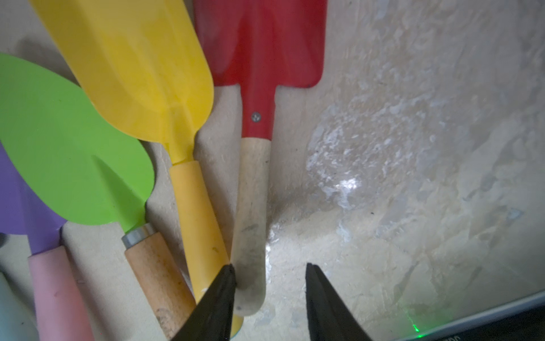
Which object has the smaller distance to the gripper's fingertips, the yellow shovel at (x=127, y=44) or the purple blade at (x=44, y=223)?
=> yellow shovel
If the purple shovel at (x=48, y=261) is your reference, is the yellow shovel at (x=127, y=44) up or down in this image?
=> up
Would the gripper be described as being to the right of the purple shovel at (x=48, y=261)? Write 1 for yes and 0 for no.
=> 1
